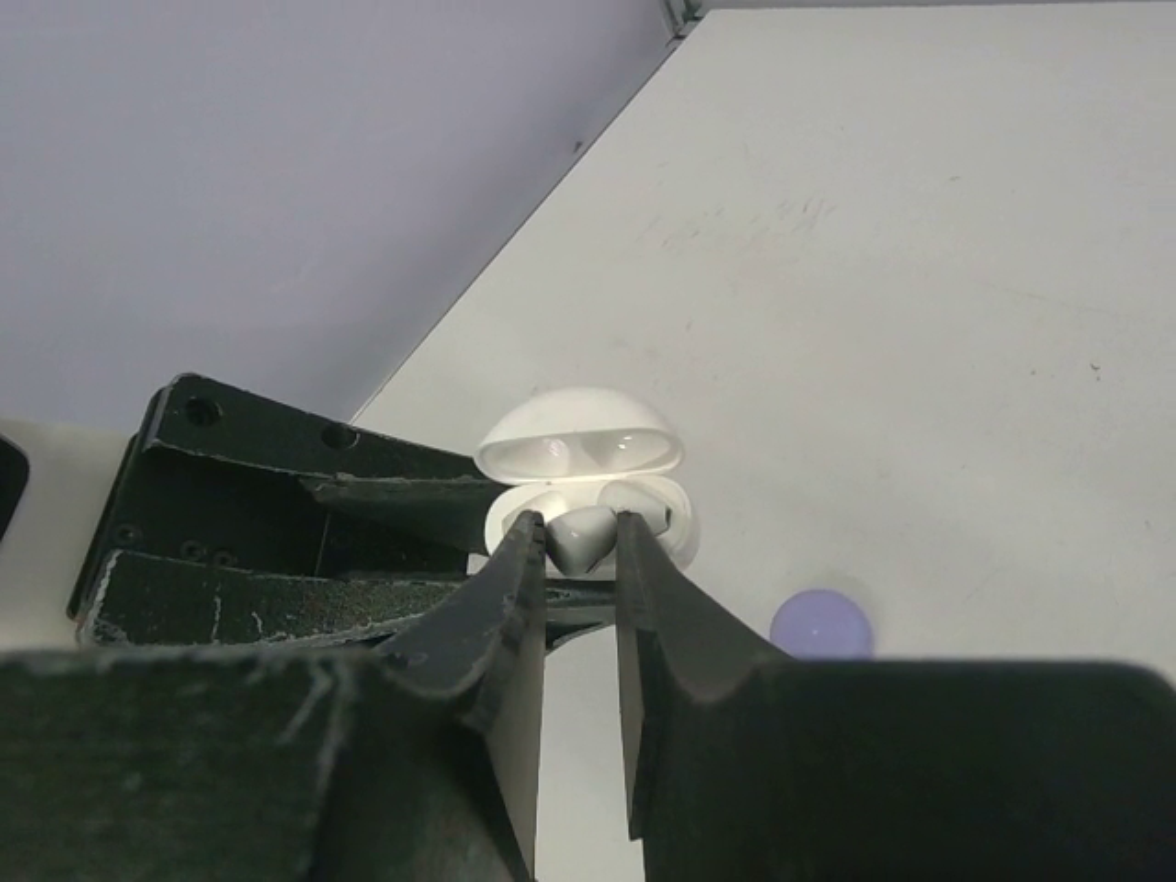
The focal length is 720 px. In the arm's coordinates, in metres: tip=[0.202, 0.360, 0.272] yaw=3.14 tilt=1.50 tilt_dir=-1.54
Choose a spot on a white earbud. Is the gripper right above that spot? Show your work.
White earbud: at (585, 537)
Spot straight below the gripper: (589, 535)
Error right in the picture ≈ -0.002 m
Error up in the picture ≈ 0.000 m
Picture right, in the arm's axes = (cos(yaw), sin(yaw)) = (cos(3.14), sin(3.14)) = (-1.000, 0.002)
Picture up, in the arm's axes = (-sin(yaw), cos(yaw)) = (-0.002, -1.000)
Move = error right · picture right + error up · picture up = -0.002 · (-1.000, 0.002) + 0.000 · (-0.002, -1.000) = (0.002, 0.000) m
Goal = tip + move = (0.202, 0.360) + (0.002, 0.000) = (0.204, 0.360) m
Length of the move = √(0.002² + 0.000²) = 0.002 m
Lined up (within 0.02 m)? 0.002 < 0.02, so yes
